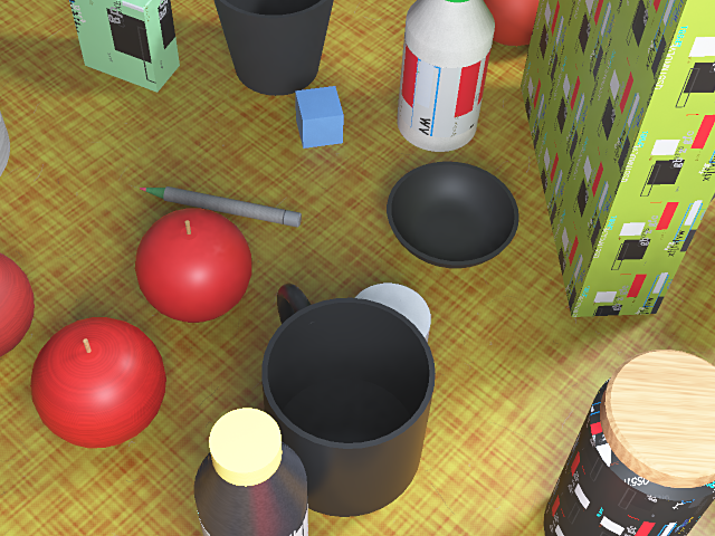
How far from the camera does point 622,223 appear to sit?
0.584 m

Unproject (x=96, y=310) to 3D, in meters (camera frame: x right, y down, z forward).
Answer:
(-0.162, 0.027, 0.653)

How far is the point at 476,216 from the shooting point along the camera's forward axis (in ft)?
2.302

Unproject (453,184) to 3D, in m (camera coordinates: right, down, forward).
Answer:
(0.065, -0.056, 0.707)

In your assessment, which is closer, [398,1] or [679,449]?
[679,449]

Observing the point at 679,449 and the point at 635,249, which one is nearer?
the point at 679,449

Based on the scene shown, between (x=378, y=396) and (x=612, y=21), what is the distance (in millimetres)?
251

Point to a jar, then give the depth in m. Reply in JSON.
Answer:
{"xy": [650, 450], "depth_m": 0.446}

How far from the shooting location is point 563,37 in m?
0.656

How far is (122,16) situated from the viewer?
71.6 cm

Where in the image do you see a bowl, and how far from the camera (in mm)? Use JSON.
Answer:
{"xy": [453, 214], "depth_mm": 702}

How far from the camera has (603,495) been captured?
480 mm

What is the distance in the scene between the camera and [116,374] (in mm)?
556

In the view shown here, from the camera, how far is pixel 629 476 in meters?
0.458

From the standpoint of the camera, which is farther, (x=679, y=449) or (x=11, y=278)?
(x=11, y=278)

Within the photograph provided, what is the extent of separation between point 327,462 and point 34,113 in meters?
0.373

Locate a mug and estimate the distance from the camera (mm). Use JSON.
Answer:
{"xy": [349, 398], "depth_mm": 618}

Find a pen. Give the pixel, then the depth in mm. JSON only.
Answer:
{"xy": [227, 206], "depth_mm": 694}

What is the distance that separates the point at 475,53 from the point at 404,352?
0.214 meters

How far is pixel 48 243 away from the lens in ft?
2.237

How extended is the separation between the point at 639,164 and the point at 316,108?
0.842 feet
